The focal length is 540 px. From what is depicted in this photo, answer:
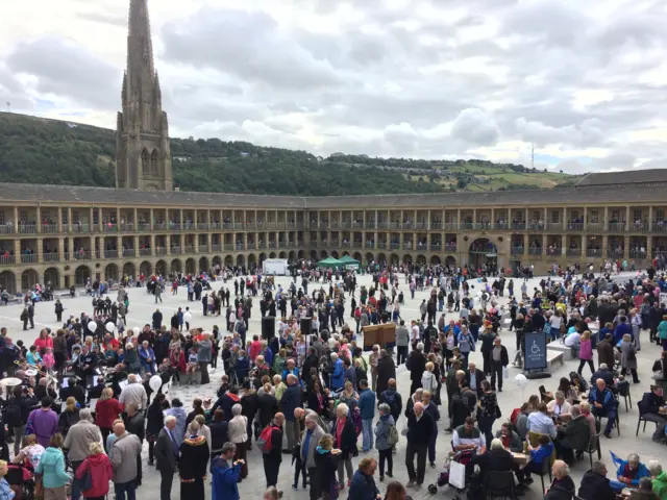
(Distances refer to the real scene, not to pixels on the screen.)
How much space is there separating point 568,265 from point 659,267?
32.4ft

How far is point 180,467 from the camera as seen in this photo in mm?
6719

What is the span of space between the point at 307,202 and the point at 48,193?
29458mm

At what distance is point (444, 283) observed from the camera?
31969 millimetres

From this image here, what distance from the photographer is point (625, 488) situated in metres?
6.12

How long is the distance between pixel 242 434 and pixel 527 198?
46.5 metres

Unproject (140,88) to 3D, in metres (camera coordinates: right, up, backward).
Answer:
(-24.00, 20.11, -66.62)

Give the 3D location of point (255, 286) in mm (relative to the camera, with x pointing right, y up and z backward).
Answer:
(-4733, -2255, -32719)

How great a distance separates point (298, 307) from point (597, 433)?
575 inches

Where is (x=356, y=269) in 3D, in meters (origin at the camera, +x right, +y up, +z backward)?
(1.92, -1.58, -44.03)

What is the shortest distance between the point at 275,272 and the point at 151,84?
38010 millimetres

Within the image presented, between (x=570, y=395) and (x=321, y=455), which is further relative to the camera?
(x=570, y=395)

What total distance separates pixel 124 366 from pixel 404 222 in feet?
160

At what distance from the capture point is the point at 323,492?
6.76m

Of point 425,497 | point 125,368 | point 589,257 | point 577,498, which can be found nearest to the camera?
point 577,498

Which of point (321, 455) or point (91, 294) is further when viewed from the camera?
point (91, 294)

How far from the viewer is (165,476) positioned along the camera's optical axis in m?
7.05

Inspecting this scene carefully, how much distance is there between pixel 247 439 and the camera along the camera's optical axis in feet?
27.9

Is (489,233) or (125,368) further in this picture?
(489,233)

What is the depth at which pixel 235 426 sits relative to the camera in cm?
760

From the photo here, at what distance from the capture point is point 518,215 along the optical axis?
50281mm

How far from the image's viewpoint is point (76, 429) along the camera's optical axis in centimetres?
700

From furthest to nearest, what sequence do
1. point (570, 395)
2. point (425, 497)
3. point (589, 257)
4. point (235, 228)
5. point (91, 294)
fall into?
point (235, 228) → point (589, 257) → point (91, 294) → point (570, 395) → point (425, 497)
